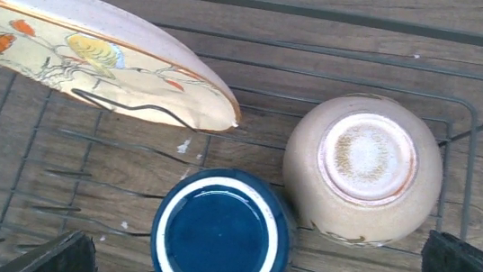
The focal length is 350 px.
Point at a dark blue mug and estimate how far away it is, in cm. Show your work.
Pixel: (223, 236)
Endpoints: (151, 253), (290, 256)
Span in pixels = √((290 − 151)² + (256 − 253)²) = 139 px
True span ≈ 8.0 cm
Depth = focal length × true span ÷ span in pixels = 350 × 8.0 ÷ 139 = 20.1 cm
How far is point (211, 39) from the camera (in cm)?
34.9
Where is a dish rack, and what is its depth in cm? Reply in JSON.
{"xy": [55, 197], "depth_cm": 32.7}
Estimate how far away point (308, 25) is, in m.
0.338
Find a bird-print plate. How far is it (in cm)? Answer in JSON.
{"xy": [67, 54], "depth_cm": 25.6}
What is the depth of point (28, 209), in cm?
32.8
